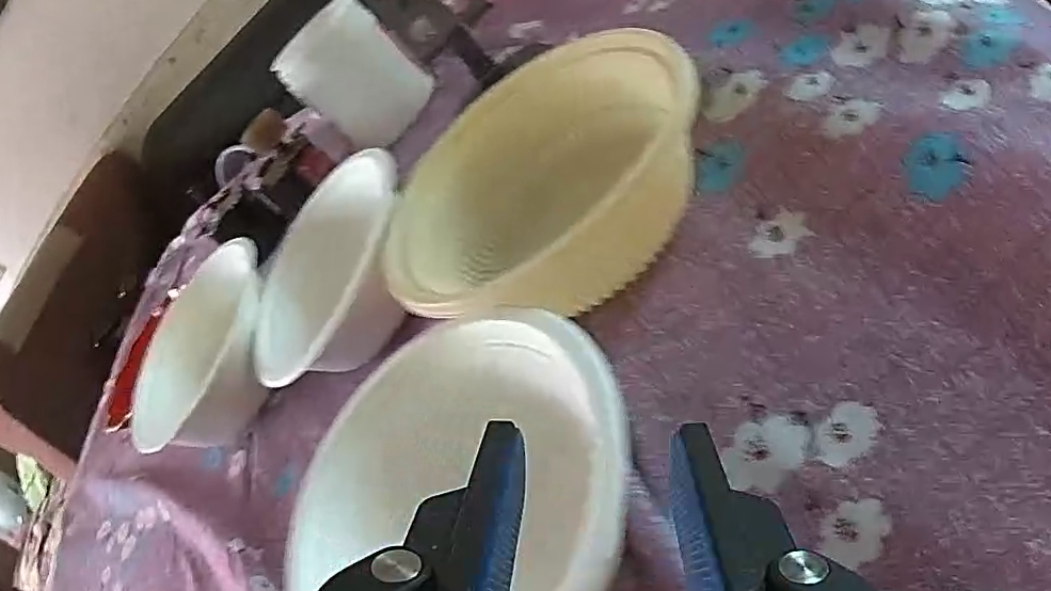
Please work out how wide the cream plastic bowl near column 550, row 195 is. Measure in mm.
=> Around 135mm across.
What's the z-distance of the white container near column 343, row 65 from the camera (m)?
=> That's 0.440m.
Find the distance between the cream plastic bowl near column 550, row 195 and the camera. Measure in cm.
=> Close to 30.7cm.
